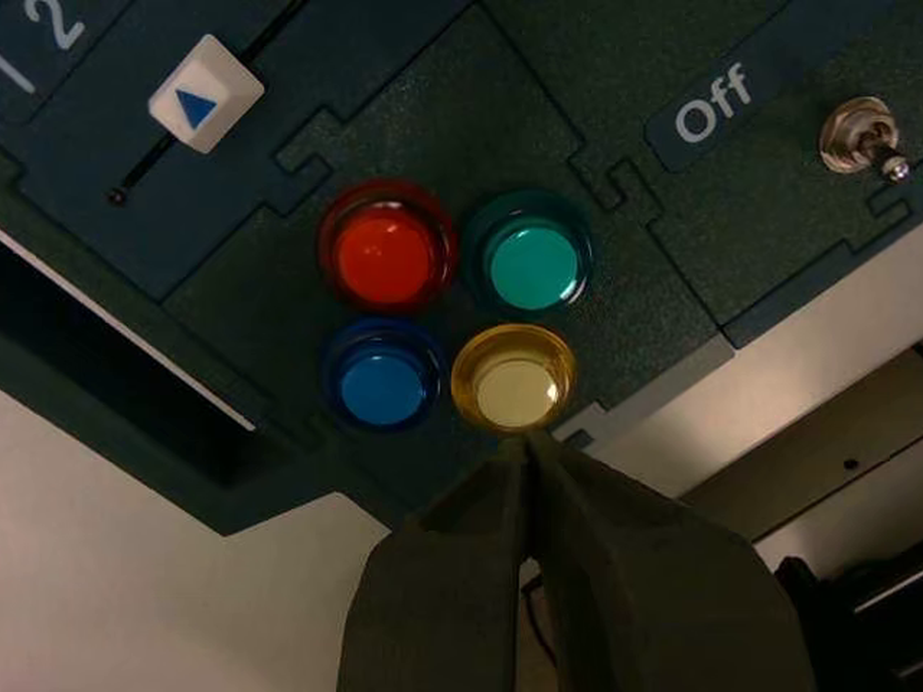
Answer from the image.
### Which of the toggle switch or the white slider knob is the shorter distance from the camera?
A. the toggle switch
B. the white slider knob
B

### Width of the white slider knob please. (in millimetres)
19 millimeters.

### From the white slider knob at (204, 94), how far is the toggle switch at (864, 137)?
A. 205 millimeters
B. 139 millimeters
B

